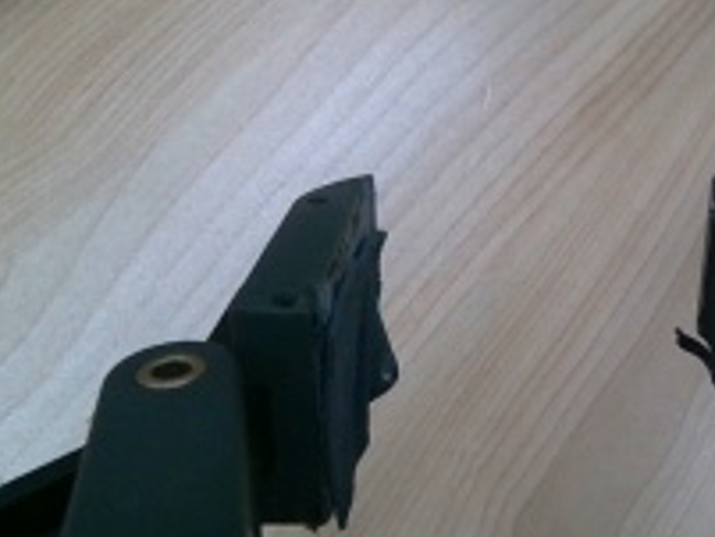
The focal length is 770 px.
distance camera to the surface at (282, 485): 3.2 inches
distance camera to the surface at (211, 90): 7.7 inches
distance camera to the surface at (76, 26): 7.7 inches
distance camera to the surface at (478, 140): 7.9 inches
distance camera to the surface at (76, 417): 6.7 inches
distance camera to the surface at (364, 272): 3.8 inches
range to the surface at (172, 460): 2.5 inches
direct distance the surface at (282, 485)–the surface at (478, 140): 5.4 inches
